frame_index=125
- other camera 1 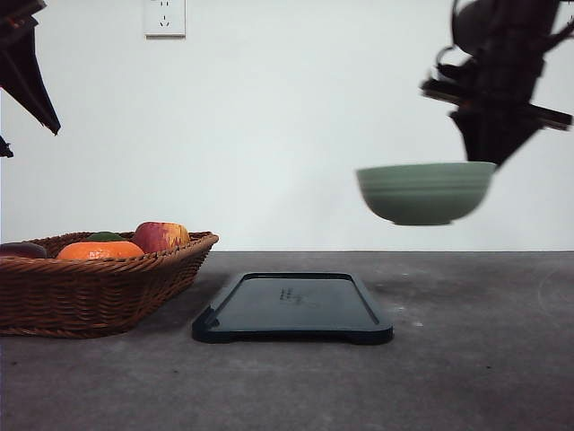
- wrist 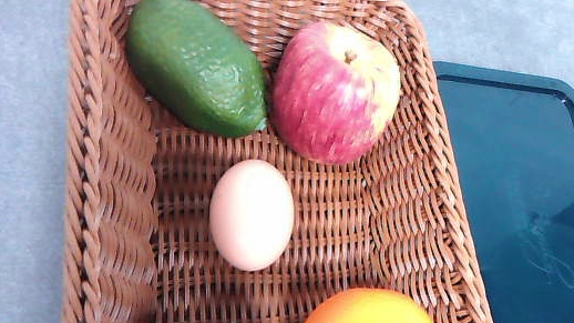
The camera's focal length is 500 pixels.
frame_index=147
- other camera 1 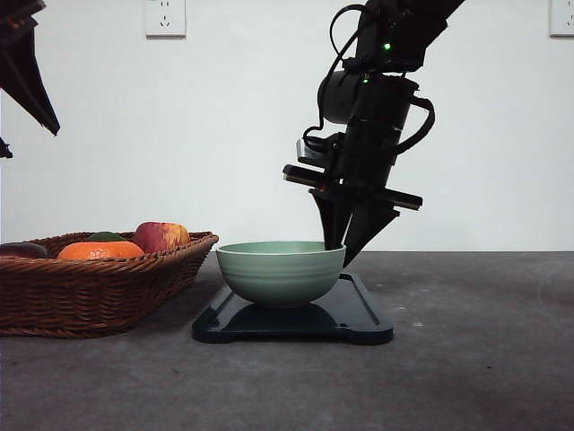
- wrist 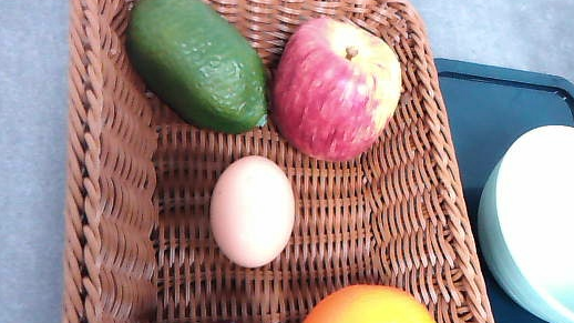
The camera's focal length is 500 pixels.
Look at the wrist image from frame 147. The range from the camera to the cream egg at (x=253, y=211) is 25.0 cm.
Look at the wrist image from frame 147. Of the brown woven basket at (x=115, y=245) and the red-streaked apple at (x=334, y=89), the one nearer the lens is the brown woven basket.
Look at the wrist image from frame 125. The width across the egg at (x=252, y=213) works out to 4.3 cm.
